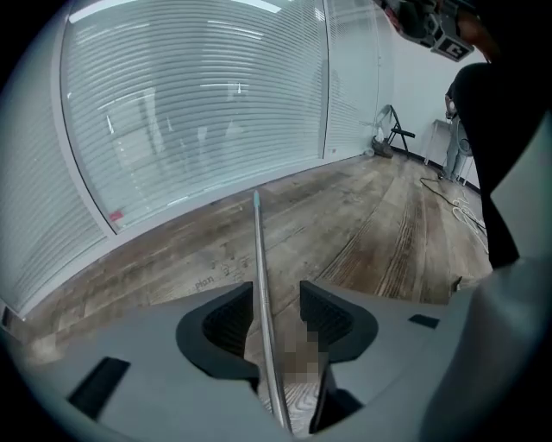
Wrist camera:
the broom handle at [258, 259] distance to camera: 26 centimeters.
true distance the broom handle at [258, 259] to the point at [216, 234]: 15 centimeters.
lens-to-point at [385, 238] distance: 29 centimeters.
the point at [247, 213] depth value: 39 centimeters.
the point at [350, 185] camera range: 54 centimeters.
